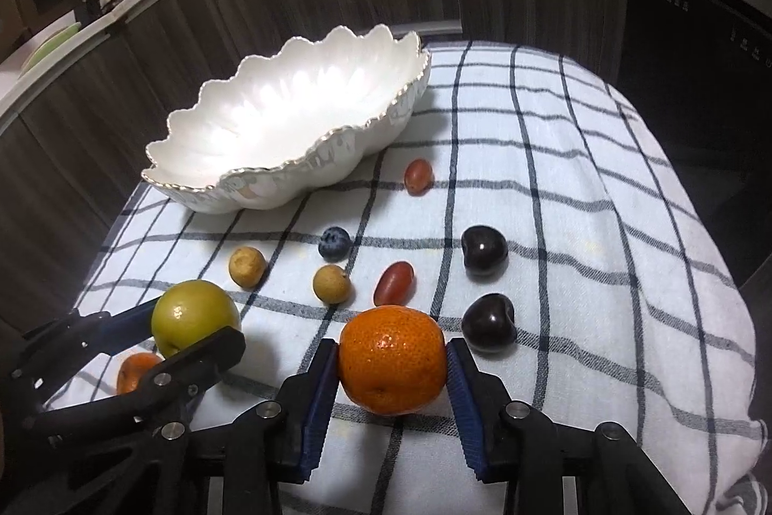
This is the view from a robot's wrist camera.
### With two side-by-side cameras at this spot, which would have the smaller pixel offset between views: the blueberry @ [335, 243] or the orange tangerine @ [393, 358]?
the blueberry

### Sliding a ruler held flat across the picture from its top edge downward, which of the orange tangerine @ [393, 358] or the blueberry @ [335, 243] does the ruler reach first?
the blueberry

